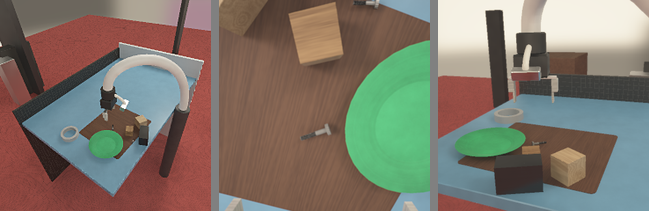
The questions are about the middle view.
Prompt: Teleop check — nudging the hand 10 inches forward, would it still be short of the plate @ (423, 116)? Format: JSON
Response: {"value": false}

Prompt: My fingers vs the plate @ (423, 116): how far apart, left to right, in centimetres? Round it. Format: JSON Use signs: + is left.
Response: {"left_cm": -12}

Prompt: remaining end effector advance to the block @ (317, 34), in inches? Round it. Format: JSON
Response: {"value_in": 3}

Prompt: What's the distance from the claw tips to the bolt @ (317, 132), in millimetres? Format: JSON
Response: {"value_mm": 111}

